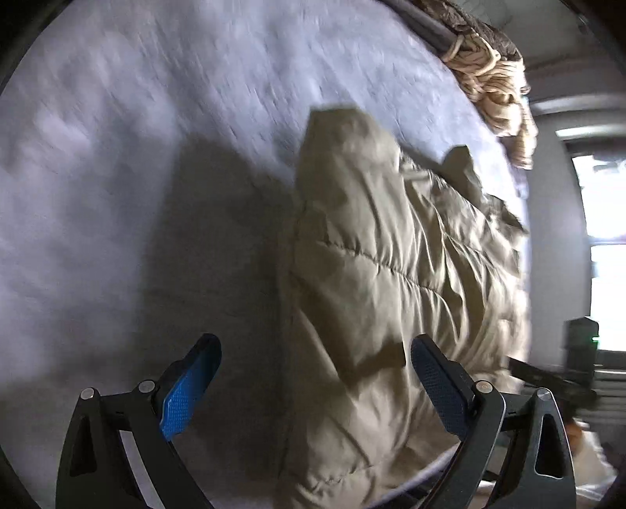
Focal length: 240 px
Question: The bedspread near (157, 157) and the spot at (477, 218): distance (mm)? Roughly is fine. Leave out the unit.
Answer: 260

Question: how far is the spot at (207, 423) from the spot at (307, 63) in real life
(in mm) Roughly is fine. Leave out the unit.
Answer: 272

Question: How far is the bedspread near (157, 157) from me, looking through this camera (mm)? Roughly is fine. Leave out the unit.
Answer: 97

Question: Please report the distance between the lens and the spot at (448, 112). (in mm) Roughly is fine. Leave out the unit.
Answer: 319

